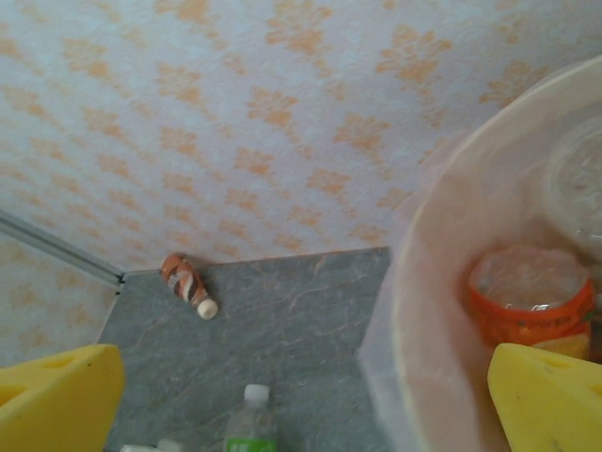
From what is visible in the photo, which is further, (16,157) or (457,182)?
(16,157)

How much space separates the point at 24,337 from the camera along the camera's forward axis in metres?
0.776

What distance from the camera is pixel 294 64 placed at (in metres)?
0.322

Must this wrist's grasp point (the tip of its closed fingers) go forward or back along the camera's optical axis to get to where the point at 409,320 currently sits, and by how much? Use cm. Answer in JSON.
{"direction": "forward", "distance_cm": 7.1}

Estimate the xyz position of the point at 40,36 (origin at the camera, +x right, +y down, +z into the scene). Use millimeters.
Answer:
(-253, -179, 349)

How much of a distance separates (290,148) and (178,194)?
22.6 centimetres

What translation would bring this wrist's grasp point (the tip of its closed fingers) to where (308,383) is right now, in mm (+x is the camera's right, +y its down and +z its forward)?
(4, 185, 409)

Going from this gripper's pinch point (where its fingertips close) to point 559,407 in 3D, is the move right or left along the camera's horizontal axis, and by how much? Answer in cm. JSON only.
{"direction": "right", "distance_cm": 4.8}

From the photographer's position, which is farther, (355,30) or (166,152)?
(166,152)

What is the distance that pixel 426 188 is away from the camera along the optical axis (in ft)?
0.644

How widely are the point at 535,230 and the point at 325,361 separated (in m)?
0.332

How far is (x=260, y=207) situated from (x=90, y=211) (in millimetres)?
352

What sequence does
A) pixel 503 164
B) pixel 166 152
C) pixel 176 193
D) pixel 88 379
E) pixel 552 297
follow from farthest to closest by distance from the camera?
pixel 176 193
pixel 166 152
pixel 503 164
pixel 552 297
pixel 88 379

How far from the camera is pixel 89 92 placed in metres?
0.402

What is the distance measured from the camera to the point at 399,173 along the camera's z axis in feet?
1.360

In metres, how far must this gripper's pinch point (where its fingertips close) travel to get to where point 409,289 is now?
0.092

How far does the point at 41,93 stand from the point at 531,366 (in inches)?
20.56

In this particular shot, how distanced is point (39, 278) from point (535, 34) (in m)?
0.971

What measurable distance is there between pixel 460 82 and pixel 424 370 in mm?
247

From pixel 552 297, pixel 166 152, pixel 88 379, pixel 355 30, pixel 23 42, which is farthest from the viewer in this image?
pixel 166 152

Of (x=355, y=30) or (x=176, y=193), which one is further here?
(x=176, y=193)

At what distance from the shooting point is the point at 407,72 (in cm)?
30.6

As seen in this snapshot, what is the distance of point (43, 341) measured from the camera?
0.804 meters

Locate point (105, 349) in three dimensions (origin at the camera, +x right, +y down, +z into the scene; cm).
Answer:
(-4.8, 3.0, 8.7)

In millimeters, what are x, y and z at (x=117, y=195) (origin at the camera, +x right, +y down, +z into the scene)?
(-305, -45, 594)

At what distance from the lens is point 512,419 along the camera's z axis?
0.278ft

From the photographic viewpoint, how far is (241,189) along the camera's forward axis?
0.507 m
